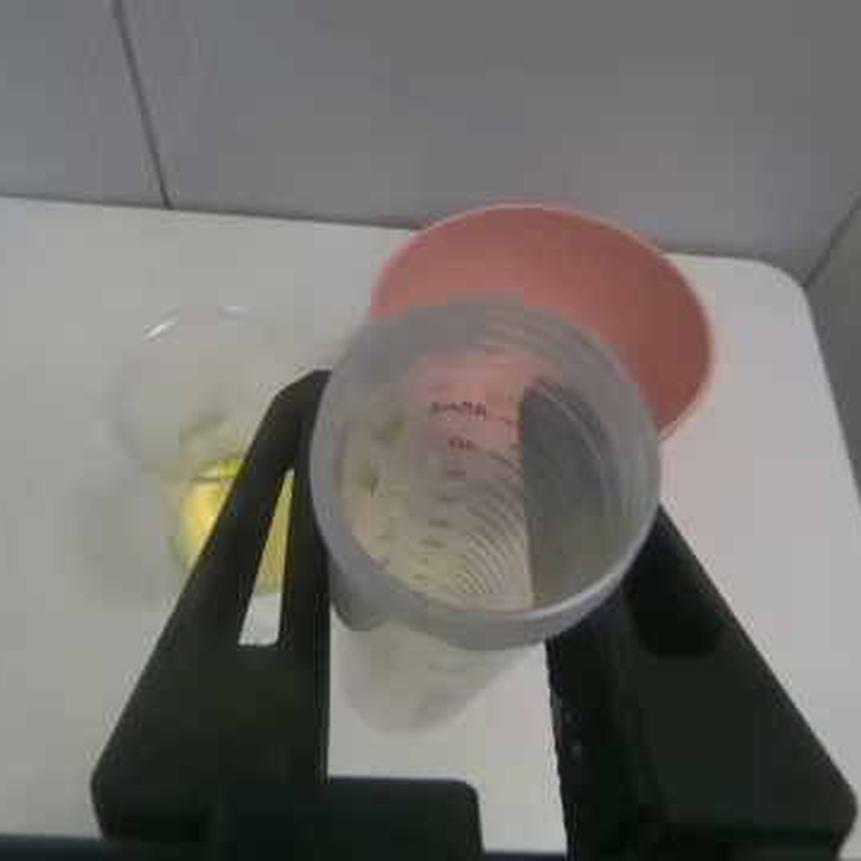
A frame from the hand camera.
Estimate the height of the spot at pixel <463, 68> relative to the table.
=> It's 10.5cm up.
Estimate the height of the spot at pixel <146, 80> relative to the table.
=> It's 8.6cm up.
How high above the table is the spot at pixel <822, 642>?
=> Its height is 0.0cm.
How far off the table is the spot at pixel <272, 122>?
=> Its height is 6.7cm.
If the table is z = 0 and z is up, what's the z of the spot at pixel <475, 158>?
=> It's 5.4cm up.
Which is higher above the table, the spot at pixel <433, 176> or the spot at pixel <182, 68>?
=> The spot at pixel <182, 68> is higher.
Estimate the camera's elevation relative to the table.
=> It's 32.4cm up.
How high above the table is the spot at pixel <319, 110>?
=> Its height is 7.6cm.
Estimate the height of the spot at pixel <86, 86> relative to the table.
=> Its height is 8.0cm.
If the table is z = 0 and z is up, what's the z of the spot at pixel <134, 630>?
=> It's 0.0cm up.
